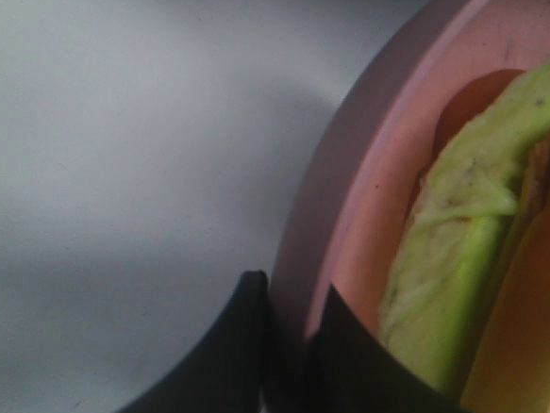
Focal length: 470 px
Along the camera's viewing axis, the lettuce at (x=458, y=296) is 13 cm out.
In camera coordinates, the surface at (x=304, y=285) has a depth of 9 cm.
Straight-line distance, the surface at (x=304, y=285) to the lettuce at (x=458, y=296): 6 cm.
The surface at (x=190, y=206) sits 27 cm from the camera.
The nearer to the camera, of the surface at (x=351, y=315) and the surface at (x=111, y=252), is the surface at (x=351, y=315).
